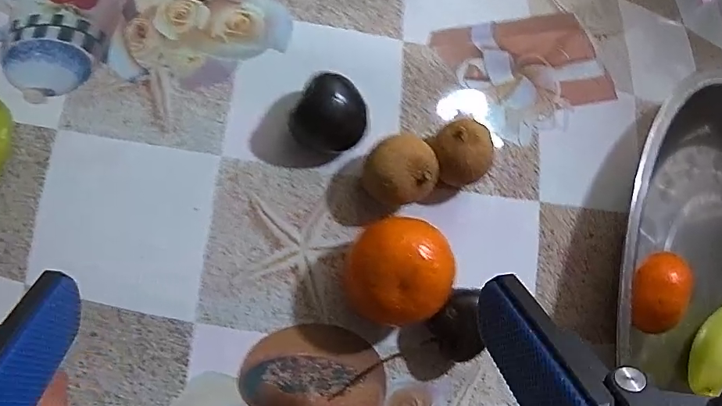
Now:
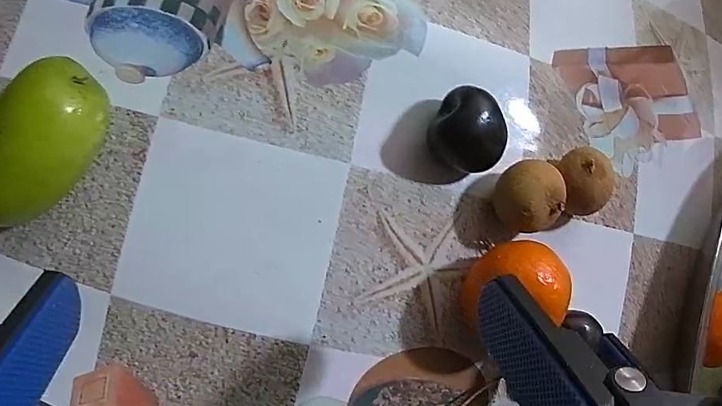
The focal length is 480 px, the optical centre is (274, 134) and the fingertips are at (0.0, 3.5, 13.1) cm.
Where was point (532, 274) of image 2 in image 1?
[413, 250]
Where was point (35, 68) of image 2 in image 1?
out of view
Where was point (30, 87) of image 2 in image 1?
out of view
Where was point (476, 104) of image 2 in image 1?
[329, 87]
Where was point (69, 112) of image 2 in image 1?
out of view
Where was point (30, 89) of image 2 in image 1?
out of view
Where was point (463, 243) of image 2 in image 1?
[340, 221]
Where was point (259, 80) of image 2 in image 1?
[138, 90]
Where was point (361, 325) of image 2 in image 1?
[241, 303]
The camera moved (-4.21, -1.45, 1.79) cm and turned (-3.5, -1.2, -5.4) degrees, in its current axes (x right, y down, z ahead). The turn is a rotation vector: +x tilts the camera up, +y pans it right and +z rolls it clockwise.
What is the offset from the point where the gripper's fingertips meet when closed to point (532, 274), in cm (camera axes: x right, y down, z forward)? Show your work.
In image 1: (413, 250)
Lens distortion: too large to triangulate
Depth by eye: about 12.7 cm
Right of the camera: about 7.9 cm
Down from the camera: about 4.3 cm
Offset = (right, down, depth) - fingertips = (7.9, 4.3, 12.7) - (0.0, 3.5, 13.1) = (7.9, 0.8, -0.4) cm
Between the fingers? no
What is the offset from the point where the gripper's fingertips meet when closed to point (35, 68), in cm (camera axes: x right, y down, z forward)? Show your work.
In image 1: out of view, so can't triangulate
Depth by eye: about 12.8 cm
Right of the camera: about -7.0 cm
Down from the camera: about -1.9 cm
Offset = (right, down, depth) - fingertips = (-7.0, -1.9, 12.8) - (0.0, 3.5, 13.1) = (-7.0, -5.4, -0.3) cm
Between the fingers? no
